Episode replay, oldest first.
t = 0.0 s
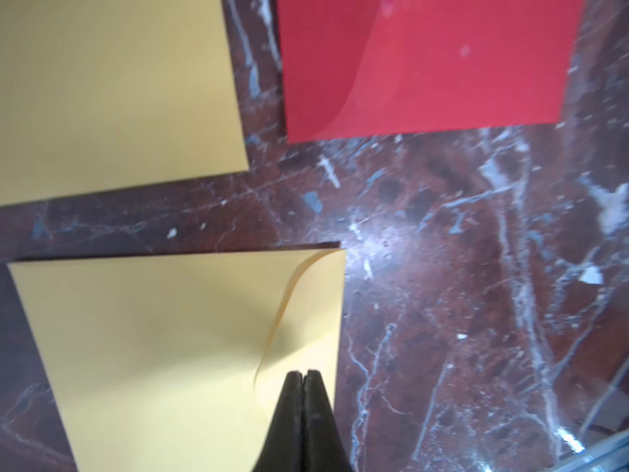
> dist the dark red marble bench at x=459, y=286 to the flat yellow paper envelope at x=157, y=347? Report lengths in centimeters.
About 13.2cm, straight-line.
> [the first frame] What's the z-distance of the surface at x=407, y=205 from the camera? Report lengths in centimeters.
Approximately 10.7cm.
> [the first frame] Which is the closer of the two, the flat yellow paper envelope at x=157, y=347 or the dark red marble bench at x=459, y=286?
The closer one is the flat yellow paper envelope.
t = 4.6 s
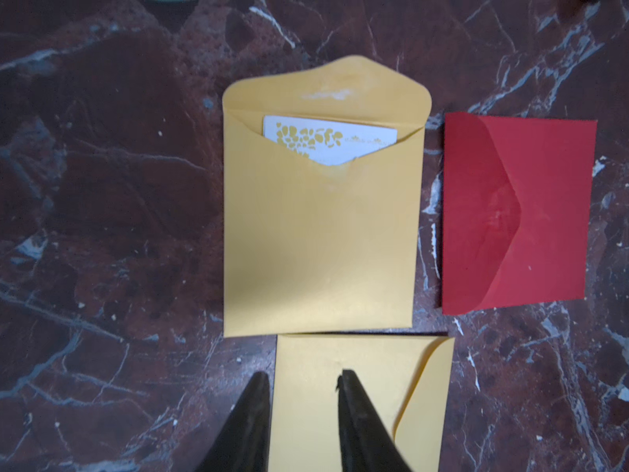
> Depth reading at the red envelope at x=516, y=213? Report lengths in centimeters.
The red envelope at x=516, y=213 sits about 17.0cm away.
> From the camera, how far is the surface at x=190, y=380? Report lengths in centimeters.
It's about 13.9cm away.
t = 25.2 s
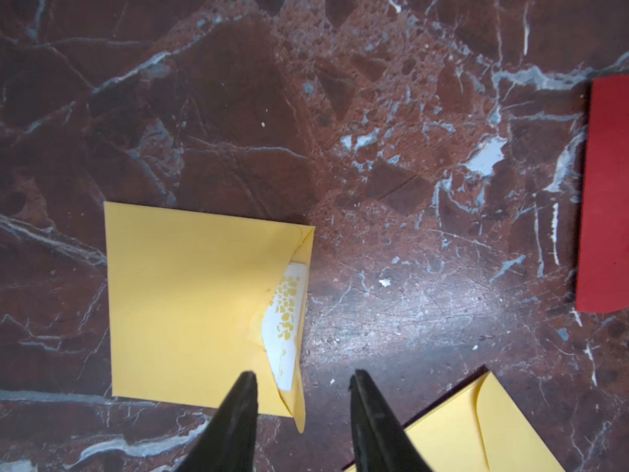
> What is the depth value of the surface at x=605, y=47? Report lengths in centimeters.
Around 13.0cm.
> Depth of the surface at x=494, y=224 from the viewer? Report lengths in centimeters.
Estimated at 14.4cm.
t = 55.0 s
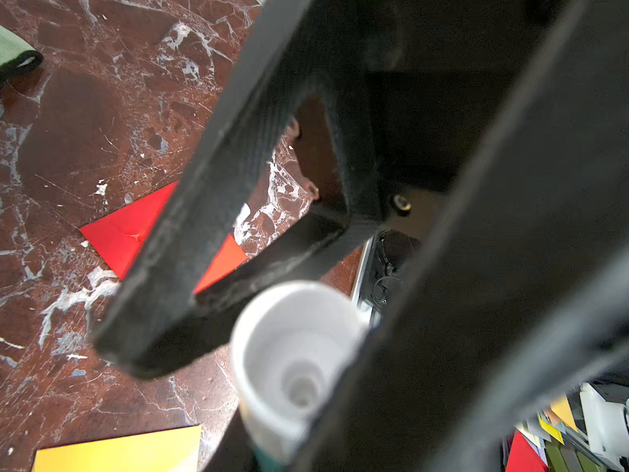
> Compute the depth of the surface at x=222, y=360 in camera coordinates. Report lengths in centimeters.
Roughly 26.2cm.
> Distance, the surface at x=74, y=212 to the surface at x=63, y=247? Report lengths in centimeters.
Roughly 3.0cm in a straight line.
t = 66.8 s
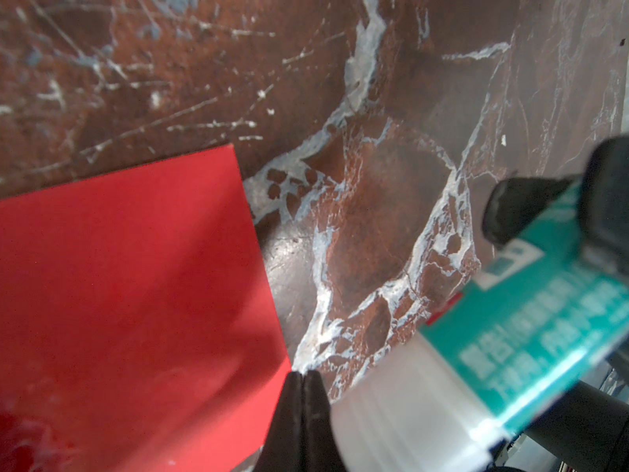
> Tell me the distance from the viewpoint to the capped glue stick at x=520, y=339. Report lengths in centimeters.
4.8cm from the camera.
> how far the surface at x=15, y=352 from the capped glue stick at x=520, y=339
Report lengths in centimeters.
Around 10.9cm, point to point.
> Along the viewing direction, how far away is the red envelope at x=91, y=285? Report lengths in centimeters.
Approximately 6.7cm.
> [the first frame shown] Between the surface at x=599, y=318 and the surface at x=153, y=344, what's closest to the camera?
The surface at x=153, y=344 sits closer.
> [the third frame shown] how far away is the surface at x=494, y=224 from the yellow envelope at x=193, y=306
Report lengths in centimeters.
They're about 16.9cm apart.
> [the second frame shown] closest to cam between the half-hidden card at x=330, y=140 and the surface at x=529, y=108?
The half-hidden card at x=330, y=140, I think.
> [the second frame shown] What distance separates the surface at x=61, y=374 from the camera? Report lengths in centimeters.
12.6cm from the camera.
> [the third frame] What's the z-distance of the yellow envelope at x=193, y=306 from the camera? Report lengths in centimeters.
It's about 14.6cm away.
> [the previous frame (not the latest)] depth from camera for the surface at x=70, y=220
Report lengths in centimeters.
22.0cm from the camera.
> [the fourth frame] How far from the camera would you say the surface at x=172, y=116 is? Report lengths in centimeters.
About 30.2cm from the camera.
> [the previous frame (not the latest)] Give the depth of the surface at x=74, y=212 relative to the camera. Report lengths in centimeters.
About 22.3cm.
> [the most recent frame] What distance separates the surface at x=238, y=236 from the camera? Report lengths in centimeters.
8.6cm, roughly.
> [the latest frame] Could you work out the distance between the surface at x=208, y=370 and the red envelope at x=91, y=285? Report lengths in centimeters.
Around 4.4cm, point to point.
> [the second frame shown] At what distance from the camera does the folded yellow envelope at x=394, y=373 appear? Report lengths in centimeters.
Roughly 16.4cm from the viewpoint.
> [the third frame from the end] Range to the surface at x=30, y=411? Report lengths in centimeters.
It's about 15.7cm away.
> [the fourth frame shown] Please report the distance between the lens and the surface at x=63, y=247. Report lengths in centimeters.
About 21.3cm from the camera.
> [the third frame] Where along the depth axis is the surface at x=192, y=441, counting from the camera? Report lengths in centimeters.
Around 16.4cm.
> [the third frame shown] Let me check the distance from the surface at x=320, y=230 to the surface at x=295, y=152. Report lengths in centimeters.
They're about 4.0cm apart.
